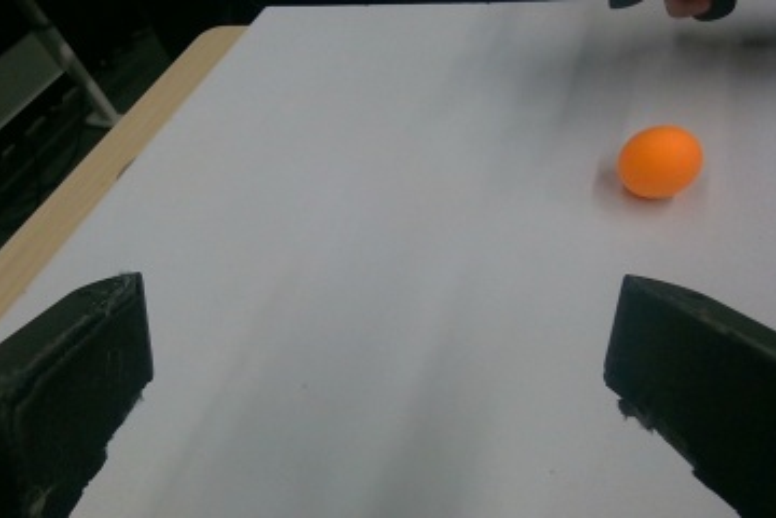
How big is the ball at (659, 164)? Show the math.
Real span: about 4.0 cm
Edges: (659, 126), (659, 199)
Span in the image = 199 - 126 = 73 px
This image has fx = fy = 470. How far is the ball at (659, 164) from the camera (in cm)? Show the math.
Depth = focal length * real span / span in the image = 470 * 4.0 / 73 = 25.8 cm
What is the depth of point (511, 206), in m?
0.29
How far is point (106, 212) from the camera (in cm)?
38.5
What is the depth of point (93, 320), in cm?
6.8
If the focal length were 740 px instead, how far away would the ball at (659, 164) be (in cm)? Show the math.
Depth = focal length * real span / span in the image = 740 * 4.0 / 73 = 40.5 cm
